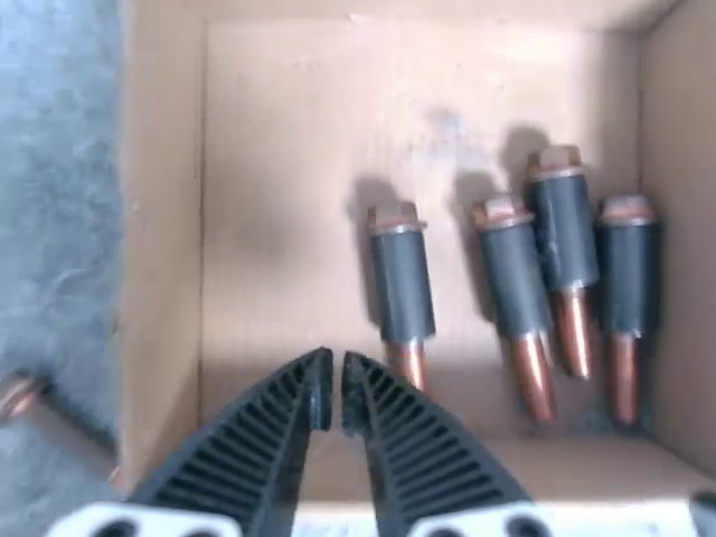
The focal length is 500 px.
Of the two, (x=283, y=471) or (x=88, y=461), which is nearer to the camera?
(x=283, y=471)

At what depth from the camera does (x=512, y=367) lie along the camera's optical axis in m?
0.172

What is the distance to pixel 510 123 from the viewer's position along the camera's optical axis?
172 millimetres

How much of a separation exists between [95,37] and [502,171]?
14.7cm

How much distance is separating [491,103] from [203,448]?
0.140 m

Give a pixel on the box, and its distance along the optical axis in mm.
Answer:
(292, 168), 172 mm

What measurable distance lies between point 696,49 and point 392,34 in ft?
0.303

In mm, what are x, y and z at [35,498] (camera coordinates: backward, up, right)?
(-173, -79, -116)

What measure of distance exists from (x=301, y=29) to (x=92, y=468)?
0.541ft

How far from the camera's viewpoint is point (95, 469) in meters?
0.171

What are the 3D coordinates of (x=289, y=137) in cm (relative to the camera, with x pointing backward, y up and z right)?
(-17.2, 4.5, -2.8)

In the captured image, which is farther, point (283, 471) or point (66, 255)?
point (66, 255)

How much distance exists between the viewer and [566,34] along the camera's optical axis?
172mm

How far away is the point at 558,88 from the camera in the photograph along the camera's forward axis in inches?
6.78

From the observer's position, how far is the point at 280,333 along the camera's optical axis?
0.563 ft

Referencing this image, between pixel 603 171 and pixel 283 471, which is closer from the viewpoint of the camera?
pixel 283 471

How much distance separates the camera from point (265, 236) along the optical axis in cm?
17.2

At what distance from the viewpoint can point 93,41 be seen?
6.81 inches
